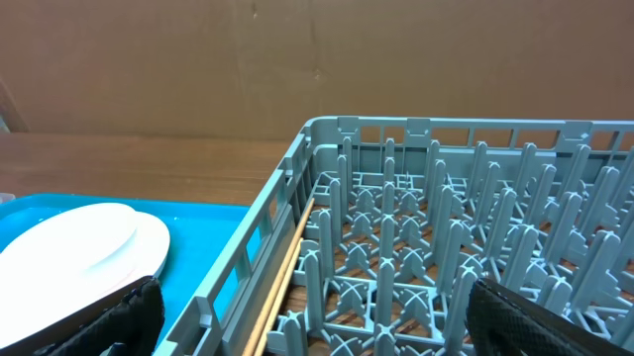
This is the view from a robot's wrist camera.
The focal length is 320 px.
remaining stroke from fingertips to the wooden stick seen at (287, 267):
177 mm
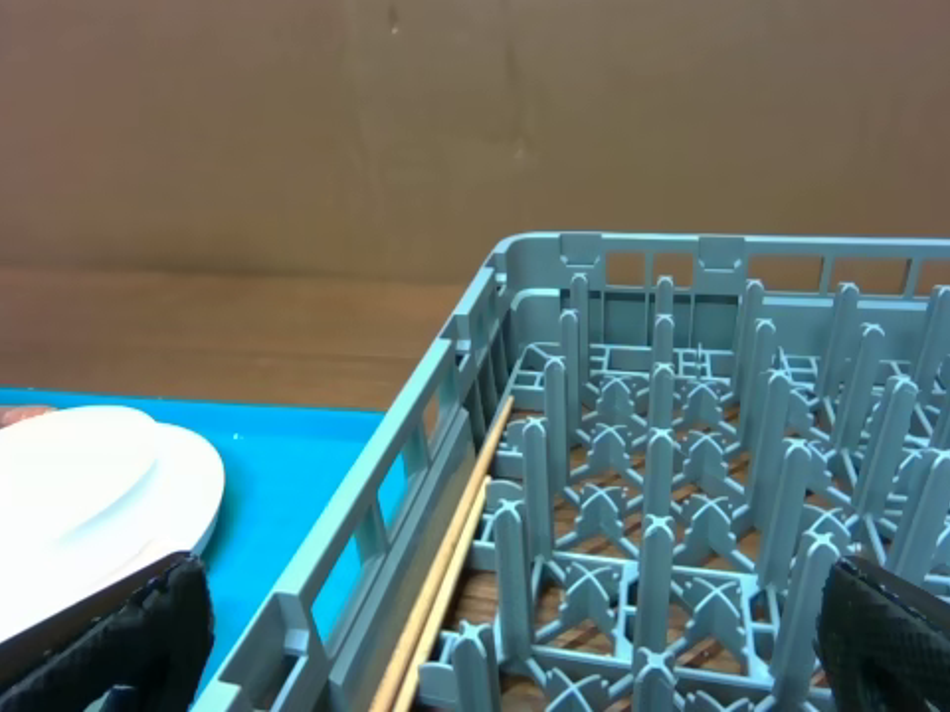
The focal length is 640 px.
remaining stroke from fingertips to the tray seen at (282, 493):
238 mm
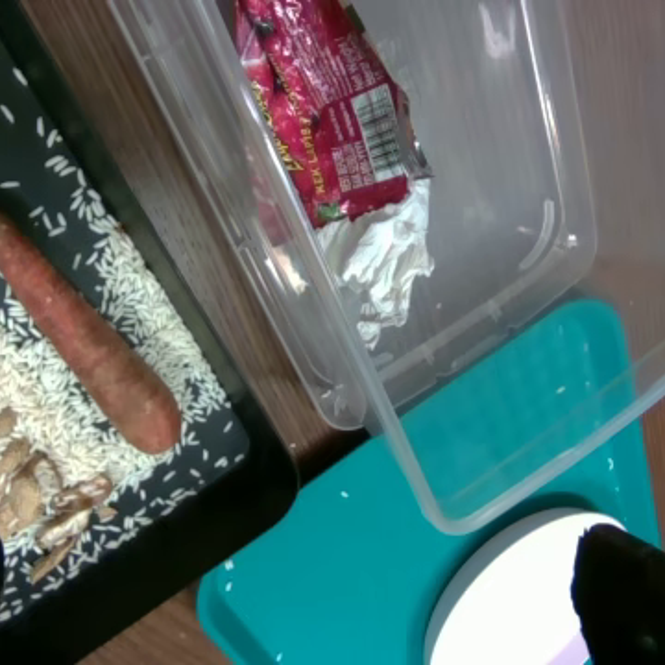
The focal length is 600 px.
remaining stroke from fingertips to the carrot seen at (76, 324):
144 mm
